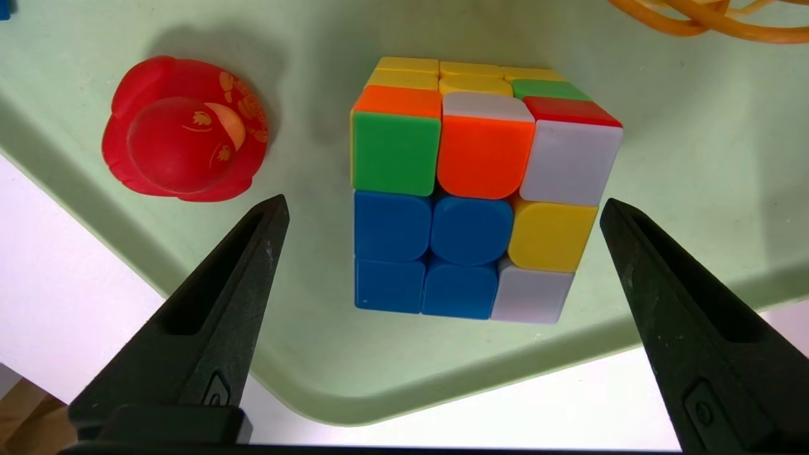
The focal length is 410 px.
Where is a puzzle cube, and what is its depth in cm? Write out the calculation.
Position in the image: (468, 202)
Opposite edges: (352, 180), (598, 202)
Size in the image = √((598 - 352)² + (202 - 180)²) = 247 px
True size ≈ 5.4 cm
Depth = focal length · true size / size in the image = 410 · 5.4 / 247 = 9.0 cm
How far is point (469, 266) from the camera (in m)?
0.101
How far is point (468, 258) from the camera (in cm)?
9.9
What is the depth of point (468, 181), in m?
0.088
